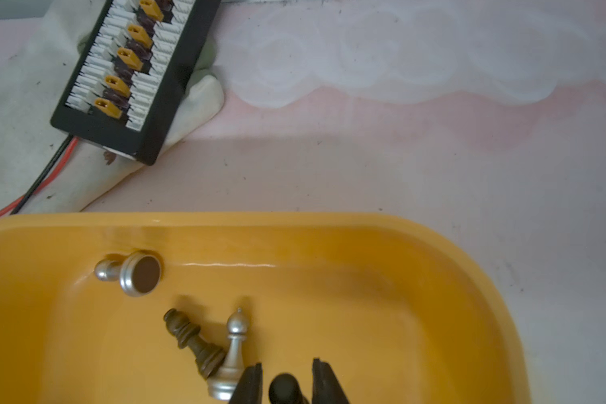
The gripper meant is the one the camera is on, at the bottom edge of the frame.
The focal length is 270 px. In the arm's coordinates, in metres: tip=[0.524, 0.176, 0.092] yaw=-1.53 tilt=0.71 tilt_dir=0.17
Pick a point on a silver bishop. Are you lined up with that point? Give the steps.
Silver bishop: at (231, 361)
Going straight down, the gripper lands at: (295, 347)
Gap right in the image ~ -0.033 m
Gap up in the image ~ -0.006 m
Image right, in the arm's axes = (cos(yaw), sin(yaw)) = (cos(-1.53), sin(-1.53)) = (0.041, -0.999)
Image up, in the arm's axes = (-sin(yaw), cos(yaw)) = (0.999, 0.041)
Move = gap right * image right + gap up * image up = -0.033 * (0.041, -0.999) + (-0.006) * (0.999, 0.041) = (-0.007, 0.033) m
Goal = tip + move = (0.524, 0.176) + (-0.007, 0.033) = (0.517, 0.209) m
Distance to move = sqrt((-0.007)**2 + 0.033**2) = 0.034 m
Lined up (within 0.02 m)? 0.034 >= 0.02, so no
